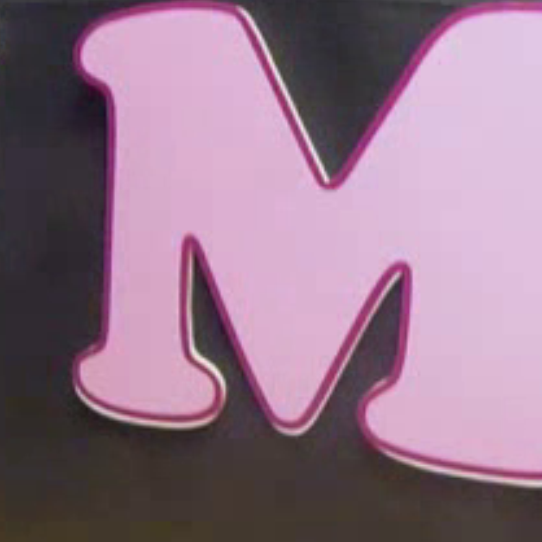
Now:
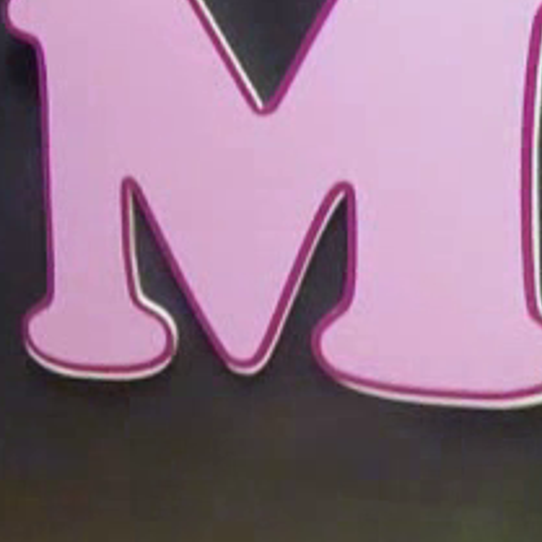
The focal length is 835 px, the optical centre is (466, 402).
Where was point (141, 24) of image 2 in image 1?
[213, 85]
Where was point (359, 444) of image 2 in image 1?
[392, 508]
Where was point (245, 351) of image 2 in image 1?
[291, 413]
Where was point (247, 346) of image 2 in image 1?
[294, 408]
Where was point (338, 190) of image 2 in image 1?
[395, 269]
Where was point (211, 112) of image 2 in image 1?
[277, 180]
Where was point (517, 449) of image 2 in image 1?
out of view
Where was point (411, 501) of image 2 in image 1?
out of view
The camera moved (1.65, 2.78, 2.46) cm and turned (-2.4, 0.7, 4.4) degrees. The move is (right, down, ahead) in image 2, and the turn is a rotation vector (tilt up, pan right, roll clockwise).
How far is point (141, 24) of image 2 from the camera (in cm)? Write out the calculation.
In image 1: (213, 85)
Lens distortion: too large to triangulate
Depth ≈ 40.6 cm
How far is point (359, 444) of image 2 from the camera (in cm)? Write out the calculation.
In image 1: (392, 508)
Lens distortion: too large to triangulate
Depth ≈ 49.6 cm
